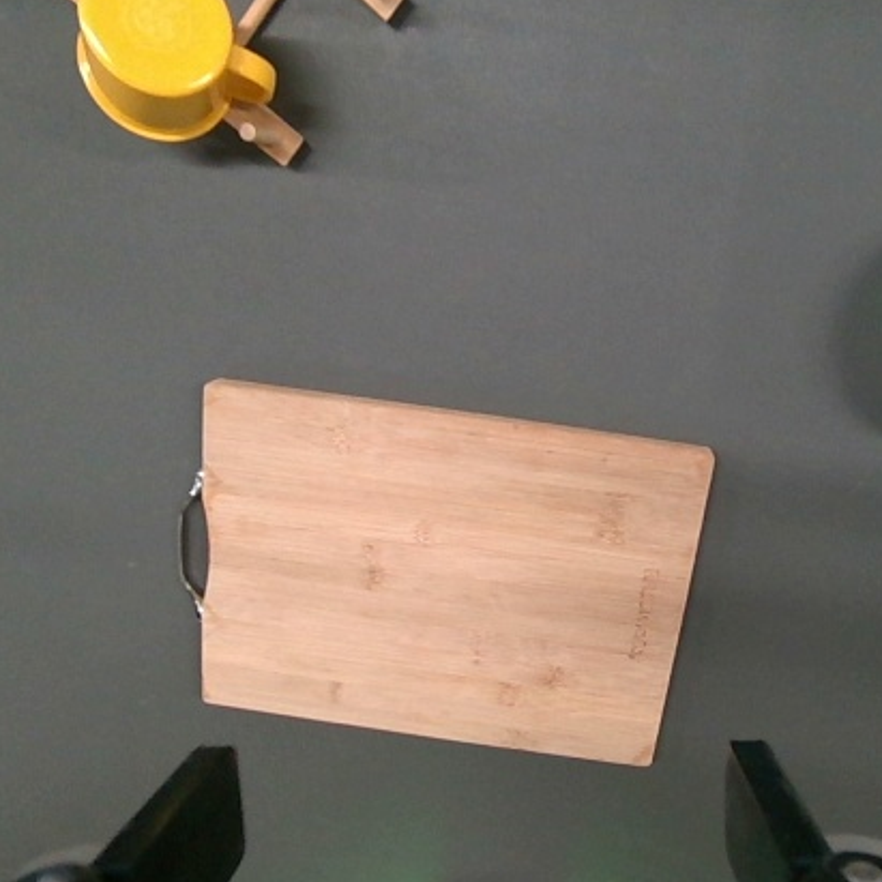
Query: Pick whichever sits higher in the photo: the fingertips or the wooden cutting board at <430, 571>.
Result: the wooden cutting board at <430, 571>
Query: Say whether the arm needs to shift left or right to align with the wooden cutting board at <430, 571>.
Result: left
